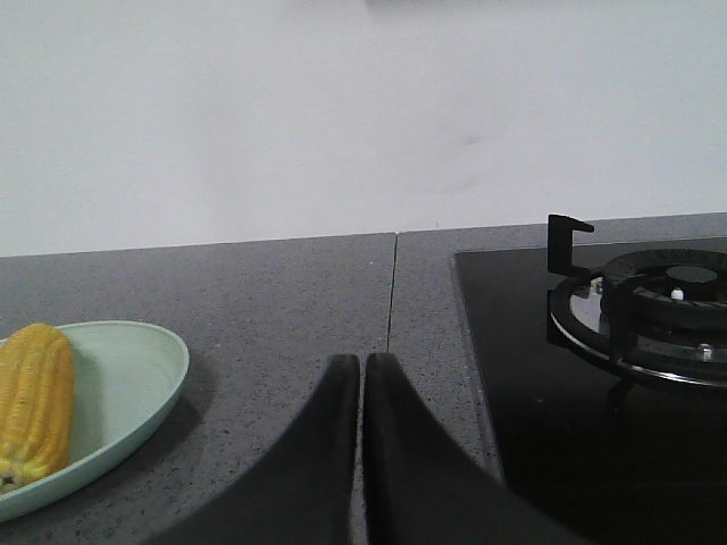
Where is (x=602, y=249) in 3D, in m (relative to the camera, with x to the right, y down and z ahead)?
(0.230, -0.003, 0.549)

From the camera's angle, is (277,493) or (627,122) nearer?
(277,493)

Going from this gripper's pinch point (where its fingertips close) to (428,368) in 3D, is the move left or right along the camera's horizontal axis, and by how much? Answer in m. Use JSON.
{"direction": "right", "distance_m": 0.042}

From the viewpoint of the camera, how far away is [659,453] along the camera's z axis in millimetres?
275

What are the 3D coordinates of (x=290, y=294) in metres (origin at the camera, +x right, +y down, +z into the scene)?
(-0.066, 0.038, 0.504)

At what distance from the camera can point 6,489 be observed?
10.23 inches

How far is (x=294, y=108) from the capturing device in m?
0.624

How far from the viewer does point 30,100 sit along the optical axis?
2.086 feet

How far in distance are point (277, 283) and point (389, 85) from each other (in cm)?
24.7

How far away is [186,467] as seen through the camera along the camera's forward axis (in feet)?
0.980

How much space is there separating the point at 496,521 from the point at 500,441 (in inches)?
9.70

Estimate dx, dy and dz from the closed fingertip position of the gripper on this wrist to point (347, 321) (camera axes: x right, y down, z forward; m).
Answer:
(-0.014, 0.025, 0.322)

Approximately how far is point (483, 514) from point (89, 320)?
510 mm

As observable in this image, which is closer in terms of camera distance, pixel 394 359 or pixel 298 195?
pixel 394 359

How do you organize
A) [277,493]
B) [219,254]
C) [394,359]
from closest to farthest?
1. [277,493]
2. [394,359]
3. [219,254]

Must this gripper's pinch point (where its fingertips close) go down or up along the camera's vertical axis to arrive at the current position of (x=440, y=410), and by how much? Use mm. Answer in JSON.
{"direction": "down", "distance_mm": 61}

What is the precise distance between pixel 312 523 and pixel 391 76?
58.7 cm

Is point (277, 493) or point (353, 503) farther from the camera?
point (353, 503)

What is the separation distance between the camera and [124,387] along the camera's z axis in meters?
0.368

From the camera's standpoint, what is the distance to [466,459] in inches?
3.10

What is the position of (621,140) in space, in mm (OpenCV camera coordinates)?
(273, -120, 604)

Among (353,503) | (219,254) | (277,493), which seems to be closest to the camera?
(277,493)

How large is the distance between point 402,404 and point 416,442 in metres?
0.011

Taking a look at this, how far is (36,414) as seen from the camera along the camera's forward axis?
285 millimetres

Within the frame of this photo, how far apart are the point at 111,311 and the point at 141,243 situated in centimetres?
19.0

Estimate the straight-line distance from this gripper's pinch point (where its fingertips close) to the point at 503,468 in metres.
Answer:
0.190

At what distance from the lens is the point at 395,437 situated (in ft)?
0.274
